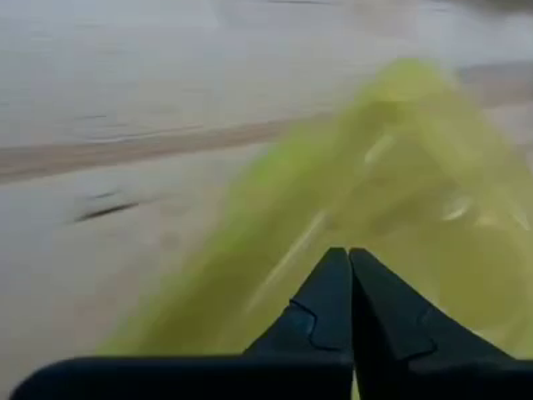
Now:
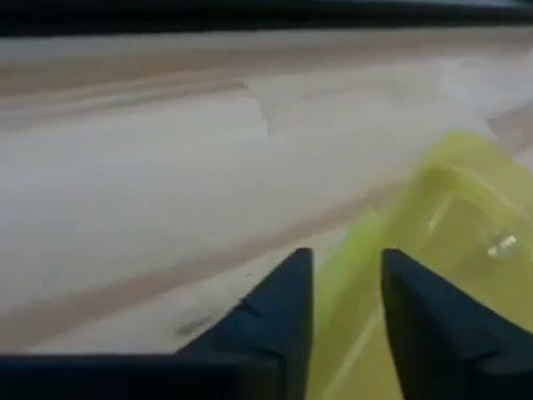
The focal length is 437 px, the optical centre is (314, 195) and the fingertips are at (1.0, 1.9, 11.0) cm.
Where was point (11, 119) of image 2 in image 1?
out of view
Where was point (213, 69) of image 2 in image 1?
out of view
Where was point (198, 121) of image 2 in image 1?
out of view
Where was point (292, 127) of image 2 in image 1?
[241, 27]
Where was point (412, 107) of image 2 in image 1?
[383, 35]
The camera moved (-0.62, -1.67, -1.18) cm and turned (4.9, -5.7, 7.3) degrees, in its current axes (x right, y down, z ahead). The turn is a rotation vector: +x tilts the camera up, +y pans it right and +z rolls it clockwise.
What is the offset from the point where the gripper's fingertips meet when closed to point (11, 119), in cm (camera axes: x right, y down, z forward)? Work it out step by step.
Same point in image 1: out of view, so can't triangulate
Depth by eye: about 12.1 cm
Right of the camera = (x - centre x) * depth / focal length = (11 - 314) * 12.1 / 437 = -8.4 cm
Down from the camera = (y - centre y) * depth / focal length = (119 - 195) * 12.1 / 437 = -2.1 cm
From the fingertips = (right, down, depth) - fingertips = (-8.4, -2.1, 12.1) - (1.0, 1.9, 11.0) = (-9.4, -4.0, 1.1) cm
If I closed now, would that point be between the fingertips? no
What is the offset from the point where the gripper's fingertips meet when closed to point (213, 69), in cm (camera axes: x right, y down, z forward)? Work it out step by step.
Same point in image 1: out of view, so can't triangulate
Depth by eye: about 16.7 cm
Right of the camera = (x - centre x) * depth / focal length = (213 - 314) * 16.7 / 437 = -3.9 cm
Down from the camera = (y - centre y) * depth / focal length = (69 - 195) * 16.7 / 437 = -4.8 cm
From the fingertips = (right, down, depth) - fingertips = (-3.9, -4.8, 16.7) - (1.0, 1.9, 11.0) = (-4.9, -6.7, 5.7) cm
If I closed now, would that point be between the fingertips? no
